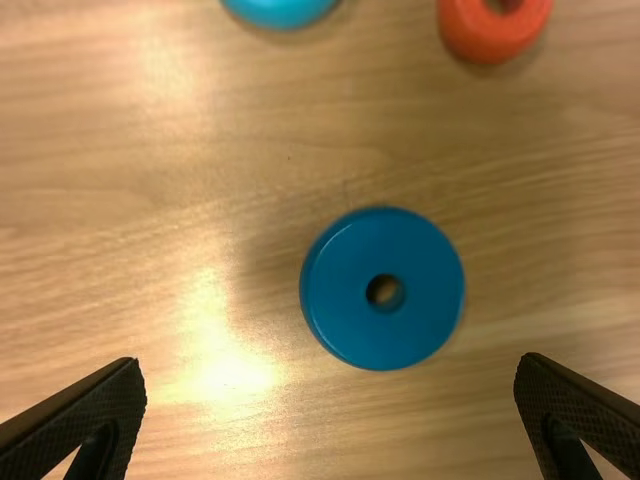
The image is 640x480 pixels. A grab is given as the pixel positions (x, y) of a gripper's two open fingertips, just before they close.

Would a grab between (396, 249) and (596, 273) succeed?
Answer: No

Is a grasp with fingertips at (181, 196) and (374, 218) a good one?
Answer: No

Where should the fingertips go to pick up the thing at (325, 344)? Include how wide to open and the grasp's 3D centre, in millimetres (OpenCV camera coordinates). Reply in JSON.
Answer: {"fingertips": [[298, 347], [457, 217]], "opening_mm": 87, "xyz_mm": [23, 19, 167]}

